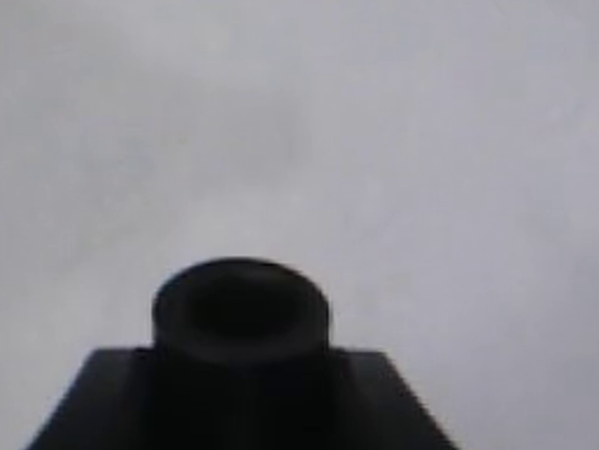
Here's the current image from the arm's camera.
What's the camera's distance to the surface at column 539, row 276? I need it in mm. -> 346 millimeters.
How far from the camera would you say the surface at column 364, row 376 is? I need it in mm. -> 109 millimeters.
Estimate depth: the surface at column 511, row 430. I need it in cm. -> 33.2 centimeters.
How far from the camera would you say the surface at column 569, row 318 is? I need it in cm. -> 34.6 centimeters.
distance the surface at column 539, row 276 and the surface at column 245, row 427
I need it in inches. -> 10.0 inches.
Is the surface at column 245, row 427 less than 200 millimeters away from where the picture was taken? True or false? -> True.
